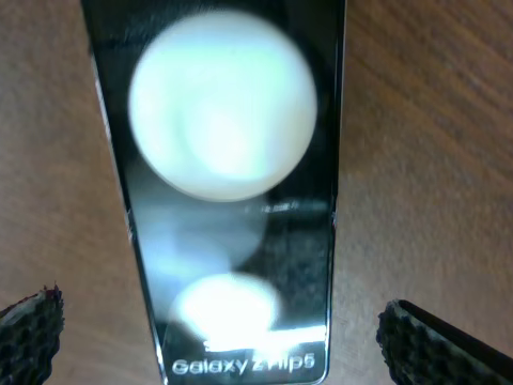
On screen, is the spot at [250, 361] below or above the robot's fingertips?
below
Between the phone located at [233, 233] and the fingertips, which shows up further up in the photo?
the phone located at [233, 233]
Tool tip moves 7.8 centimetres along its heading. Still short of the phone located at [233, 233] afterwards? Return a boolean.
false
